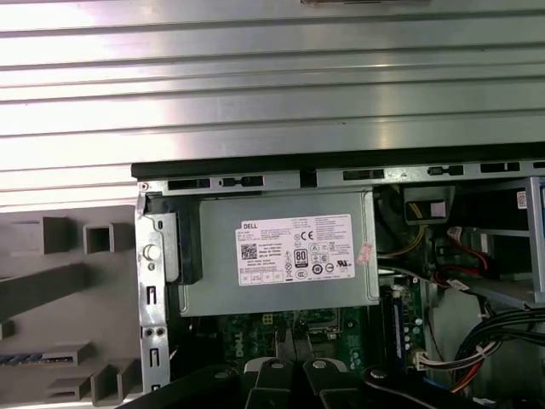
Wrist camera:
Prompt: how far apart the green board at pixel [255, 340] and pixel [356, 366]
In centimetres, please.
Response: Best guess: 11.3 cm.

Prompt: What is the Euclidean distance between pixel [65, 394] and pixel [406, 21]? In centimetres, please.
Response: roughly 56.3 cm

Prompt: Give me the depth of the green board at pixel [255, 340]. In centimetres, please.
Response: Roughly 36.1 cm from the viewpoint.

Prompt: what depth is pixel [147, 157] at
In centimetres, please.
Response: Somewhere near 38.5 cm.

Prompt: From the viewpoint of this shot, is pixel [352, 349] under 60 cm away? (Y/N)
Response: Y.

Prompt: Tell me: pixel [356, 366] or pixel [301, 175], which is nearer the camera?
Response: Pixel [301, 175] sits closer.

